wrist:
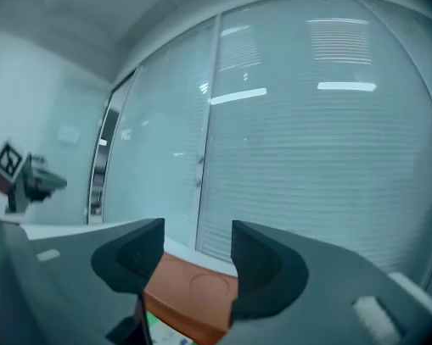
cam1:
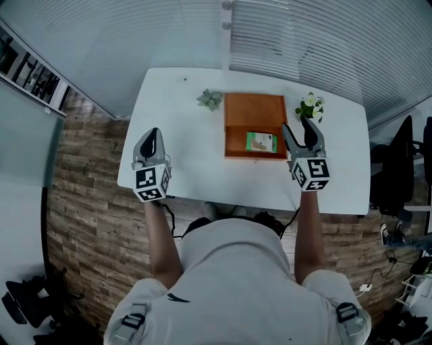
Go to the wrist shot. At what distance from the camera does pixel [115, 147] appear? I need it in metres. around 0.942 meters
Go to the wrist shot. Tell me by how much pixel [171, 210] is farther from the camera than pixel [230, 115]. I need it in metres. around 0.080 meters
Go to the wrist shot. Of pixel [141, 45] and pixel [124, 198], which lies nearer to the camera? pixel [124, 198]
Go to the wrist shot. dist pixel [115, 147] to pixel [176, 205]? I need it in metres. around 0.903 meters
